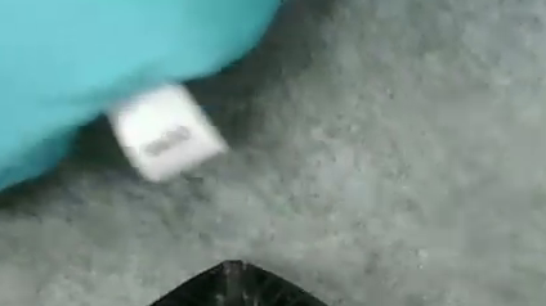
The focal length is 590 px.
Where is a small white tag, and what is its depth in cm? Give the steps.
Pixel: (168, 135)
Edge pixels: (147, 93), (186, 170)
Apparent size = sqrt((186 - 147)**2 + (170 - 93)**2) = 86 px
True size ~ 1.4 cm
Depth = focal length * true size / apparent size = 590 * 1.4 / 86 = 9.6 cm
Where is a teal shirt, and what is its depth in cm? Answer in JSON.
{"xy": [35, 1], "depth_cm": 8.4}
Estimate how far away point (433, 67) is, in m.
0.131
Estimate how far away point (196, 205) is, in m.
0.125
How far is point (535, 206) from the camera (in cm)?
13.2
